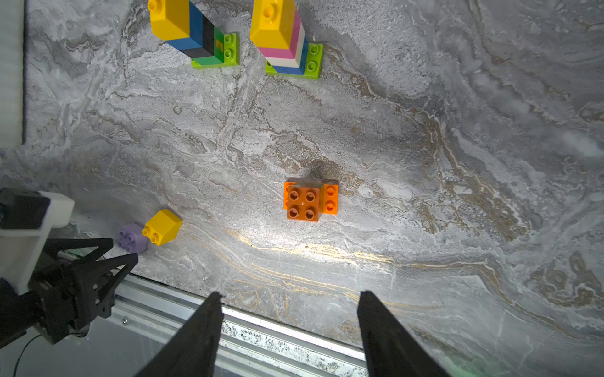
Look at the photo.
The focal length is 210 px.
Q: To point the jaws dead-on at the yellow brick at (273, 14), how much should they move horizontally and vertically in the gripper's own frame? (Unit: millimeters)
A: left by 15 millimeters, then up by 121 millimeters
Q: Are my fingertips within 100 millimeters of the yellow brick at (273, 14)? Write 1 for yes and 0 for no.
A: 0
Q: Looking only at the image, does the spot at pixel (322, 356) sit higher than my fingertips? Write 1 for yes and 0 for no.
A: 0
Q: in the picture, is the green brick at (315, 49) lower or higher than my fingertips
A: higher
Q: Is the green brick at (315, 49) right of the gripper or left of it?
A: right
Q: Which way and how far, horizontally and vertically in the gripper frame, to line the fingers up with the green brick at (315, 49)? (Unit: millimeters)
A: right by 23 millimeters, then up by 108 millimeters
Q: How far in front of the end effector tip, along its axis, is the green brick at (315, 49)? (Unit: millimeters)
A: 202 millimeters
